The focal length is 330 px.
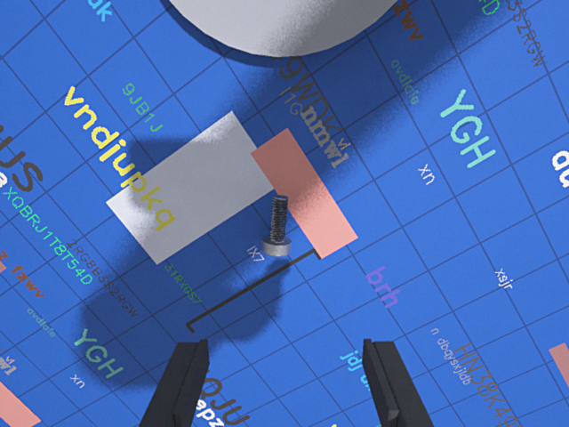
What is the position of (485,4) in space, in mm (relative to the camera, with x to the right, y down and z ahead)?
(108, -113, 178)

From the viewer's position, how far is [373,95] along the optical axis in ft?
0.637

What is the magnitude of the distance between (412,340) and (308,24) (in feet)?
0.712

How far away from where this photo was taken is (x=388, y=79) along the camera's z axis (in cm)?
19.1

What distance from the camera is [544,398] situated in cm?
24.9

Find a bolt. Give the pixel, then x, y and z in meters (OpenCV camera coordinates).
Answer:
(276,235), at (-0.005, 0.014, 0.208)

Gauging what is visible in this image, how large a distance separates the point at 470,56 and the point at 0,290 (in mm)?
350

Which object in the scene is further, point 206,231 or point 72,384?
point 72,384

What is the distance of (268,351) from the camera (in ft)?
0.816

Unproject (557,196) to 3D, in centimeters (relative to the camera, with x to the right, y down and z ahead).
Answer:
(16.9, -1.1, 20.6)

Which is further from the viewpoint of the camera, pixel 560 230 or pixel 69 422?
pixel 69 422

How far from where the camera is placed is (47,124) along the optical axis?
0.683 feet

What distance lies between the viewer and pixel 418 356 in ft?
0.799

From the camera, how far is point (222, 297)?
23.7 centimetres

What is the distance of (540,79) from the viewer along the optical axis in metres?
0.188

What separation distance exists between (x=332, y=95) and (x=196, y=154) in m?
0.091

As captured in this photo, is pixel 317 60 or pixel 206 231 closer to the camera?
pixel 317 60

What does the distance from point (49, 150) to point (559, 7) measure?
0.308 m
